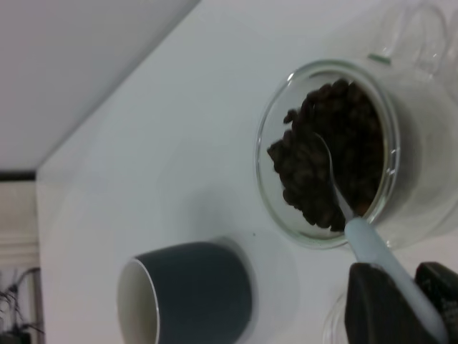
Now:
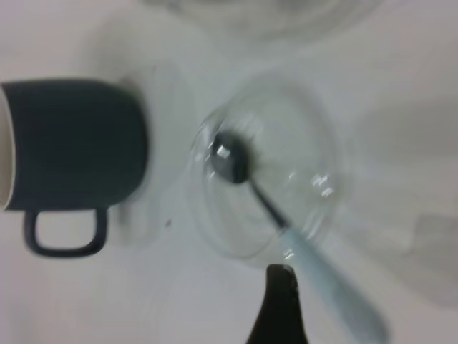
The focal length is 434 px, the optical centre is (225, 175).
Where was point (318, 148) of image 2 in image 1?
hidden
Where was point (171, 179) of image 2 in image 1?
[275, 330]
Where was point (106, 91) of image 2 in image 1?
[215, 254]
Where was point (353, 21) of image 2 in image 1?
[442, 229]
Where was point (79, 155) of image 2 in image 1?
[201, 316]
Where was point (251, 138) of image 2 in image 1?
hidden
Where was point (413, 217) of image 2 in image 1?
out of view
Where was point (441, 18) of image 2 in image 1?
out of view
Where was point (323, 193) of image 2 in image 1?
out of view
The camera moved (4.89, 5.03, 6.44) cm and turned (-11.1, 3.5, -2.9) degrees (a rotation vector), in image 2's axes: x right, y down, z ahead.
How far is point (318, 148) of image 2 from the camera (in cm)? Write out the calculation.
In image 1: hidden, so can't triangulate
Estimated depth ≈ 19.6 cm
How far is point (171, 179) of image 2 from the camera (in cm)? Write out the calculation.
In image 1: (275, 330)
Lens distortion: small
Corrected for the turn = (275, 330) rotated by (11.1, -3.5, 2.9) degrees = (241, 241)
Parallax in x = 241 - 171 = 70 px
Pixels from centre = 241 - 225 = 16 px
Depth = (focal length · move right - pixels from centre · move ahead) / parallax = (434 · 4.89 - 16 · 6.44) / 70 = (2122.26 - 103.04) / 70 = 2019.22 / 70 = 28.8 cm
